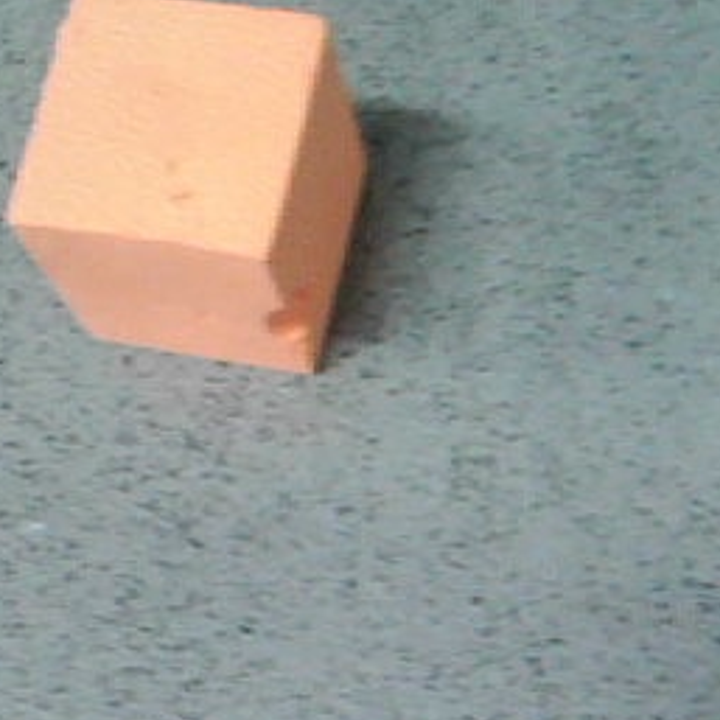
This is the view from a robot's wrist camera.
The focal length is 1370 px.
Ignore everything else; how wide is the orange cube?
approximately 7.5 cm

